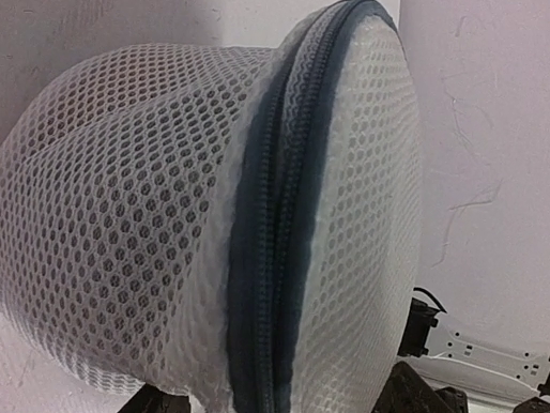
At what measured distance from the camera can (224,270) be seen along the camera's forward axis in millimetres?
61

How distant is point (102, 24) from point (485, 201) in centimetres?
66.8

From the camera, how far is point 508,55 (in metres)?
0.525

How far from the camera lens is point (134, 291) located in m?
0.079

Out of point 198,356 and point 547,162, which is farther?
point 547,162

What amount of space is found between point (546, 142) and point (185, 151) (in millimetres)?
680

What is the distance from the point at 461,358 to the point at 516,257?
274mm

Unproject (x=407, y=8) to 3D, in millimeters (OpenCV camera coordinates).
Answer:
(251, -380, 597)

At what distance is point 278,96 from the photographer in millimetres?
65

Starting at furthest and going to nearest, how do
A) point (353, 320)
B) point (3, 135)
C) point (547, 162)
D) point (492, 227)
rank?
1. point (492, 227)
2. point (547, 162)
3. point (3, 135)
4. point (353, 320)

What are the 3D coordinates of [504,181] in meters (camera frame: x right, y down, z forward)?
(0.421, -0.044, 0.580)

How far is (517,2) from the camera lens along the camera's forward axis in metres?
0.490

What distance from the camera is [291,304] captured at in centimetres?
6.2

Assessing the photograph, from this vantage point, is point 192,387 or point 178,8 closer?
point 192,387

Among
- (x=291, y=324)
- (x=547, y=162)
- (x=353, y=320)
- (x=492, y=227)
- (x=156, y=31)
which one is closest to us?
(x=291, y=324)

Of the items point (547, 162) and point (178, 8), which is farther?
point (547, 162)

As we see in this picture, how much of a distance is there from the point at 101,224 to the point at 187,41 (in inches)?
5.81

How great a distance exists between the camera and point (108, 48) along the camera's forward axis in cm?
15.0

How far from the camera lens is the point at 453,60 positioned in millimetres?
580

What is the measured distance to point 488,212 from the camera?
0.607m

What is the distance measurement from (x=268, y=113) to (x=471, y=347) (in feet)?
1.702

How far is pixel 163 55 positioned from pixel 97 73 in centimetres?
2.4

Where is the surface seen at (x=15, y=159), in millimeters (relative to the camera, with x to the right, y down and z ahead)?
(-89, -15, 102)
